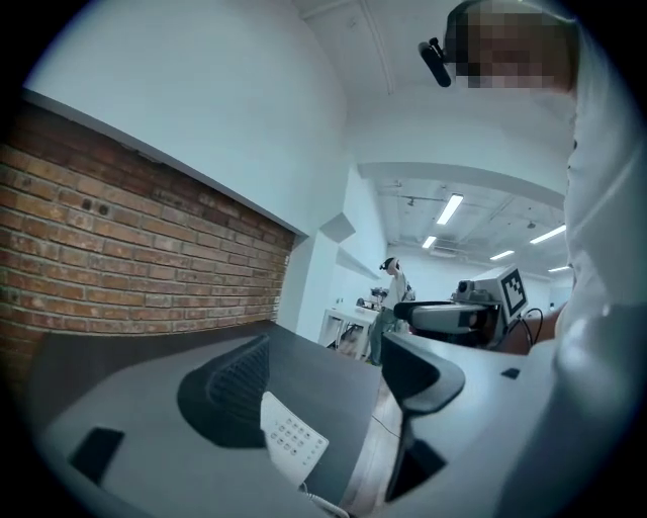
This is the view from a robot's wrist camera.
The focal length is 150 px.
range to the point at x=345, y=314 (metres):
1.76
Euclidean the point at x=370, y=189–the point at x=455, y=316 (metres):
2.73
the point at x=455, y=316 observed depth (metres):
0.14
